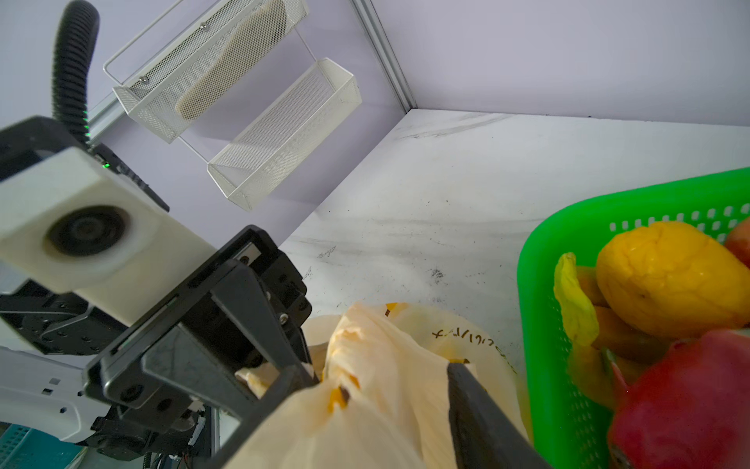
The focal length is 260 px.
Suppose the right side of the image were blacked out. Would the yellow fake fruit located at (673, 282) be hidden?
Options: yes | no
yes
To get the green basket located at (608, 215) out of the picture by the longest sideways route, do I slide it left or right?
Options: right | left
left
